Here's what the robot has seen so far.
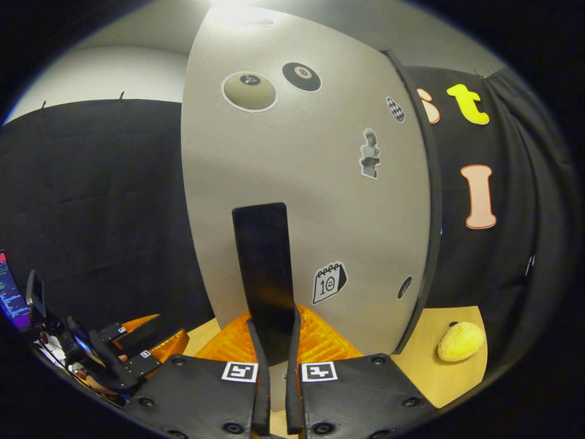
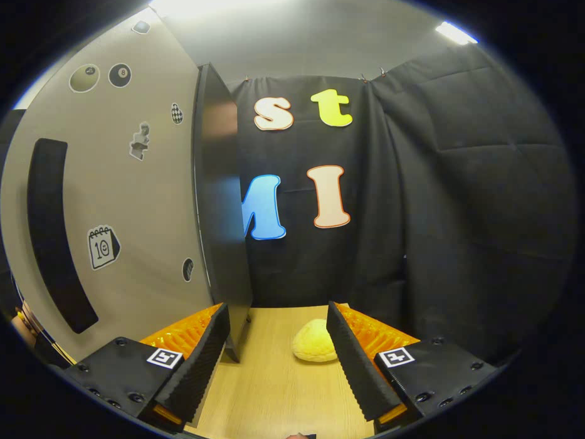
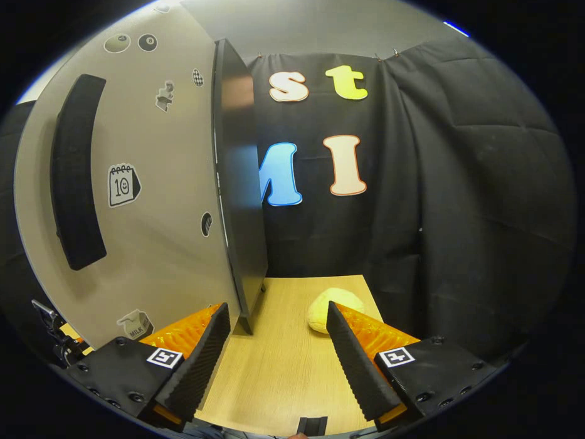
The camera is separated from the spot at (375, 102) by 29.0 inches.
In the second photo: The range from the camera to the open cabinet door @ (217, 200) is 16.5 inches.
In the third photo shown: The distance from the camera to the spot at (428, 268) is 27.7 inches.
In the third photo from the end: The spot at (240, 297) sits 4.5 inches from the camera.
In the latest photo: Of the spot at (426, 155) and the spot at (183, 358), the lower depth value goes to the spot at (183, 358).
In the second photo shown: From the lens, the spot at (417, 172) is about 27.5 inches away.
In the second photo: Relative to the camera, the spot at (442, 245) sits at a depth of 24.6 inches.
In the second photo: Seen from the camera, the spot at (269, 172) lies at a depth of 32.1 inches.
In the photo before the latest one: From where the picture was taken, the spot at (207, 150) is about 14.0 inches away.
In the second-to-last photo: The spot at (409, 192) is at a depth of 29.1 inches.
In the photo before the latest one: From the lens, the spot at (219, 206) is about 17.1 inches away.
